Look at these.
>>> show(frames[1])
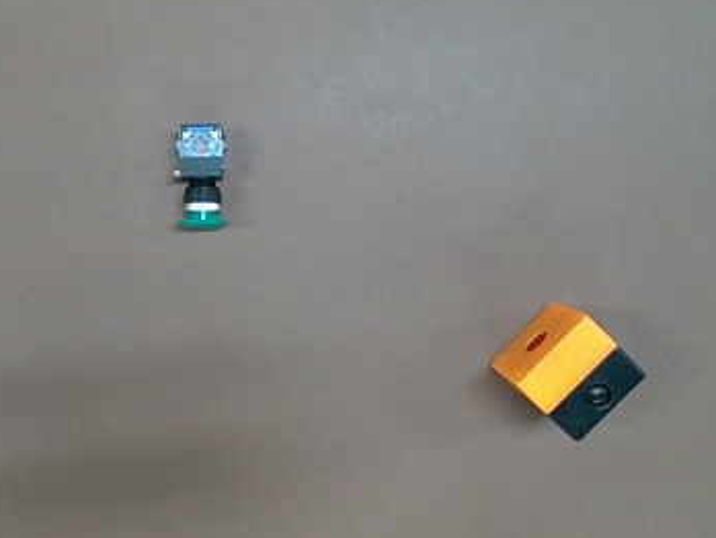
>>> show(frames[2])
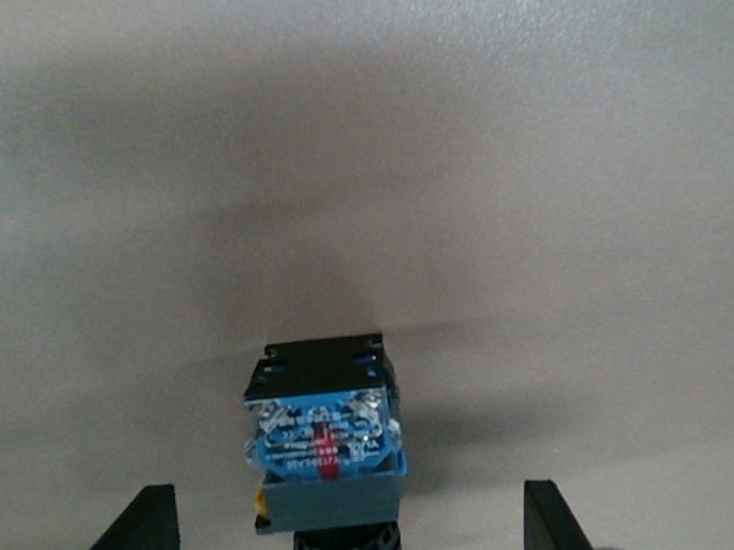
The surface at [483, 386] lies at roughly 16.0 cm from the camera.
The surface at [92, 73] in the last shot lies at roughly 13.3 cm from the camera.
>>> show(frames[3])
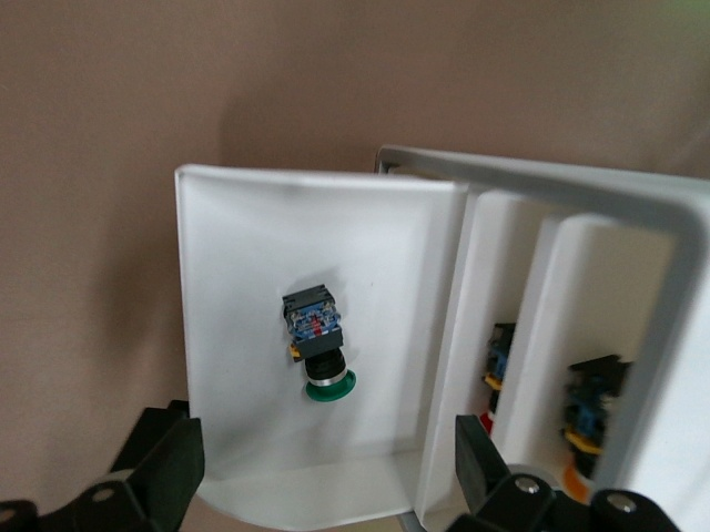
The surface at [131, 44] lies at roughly 29.8 cm from the camera.
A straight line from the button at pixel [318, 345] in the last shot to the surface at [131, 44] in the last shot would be 24.9 cm long.
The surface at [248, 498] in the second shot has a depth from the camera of 17.4 cm.
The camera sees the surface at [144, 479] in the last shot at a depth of 11.3 cm.
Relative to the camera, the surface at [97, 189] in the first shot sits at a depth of 61.9 cm.
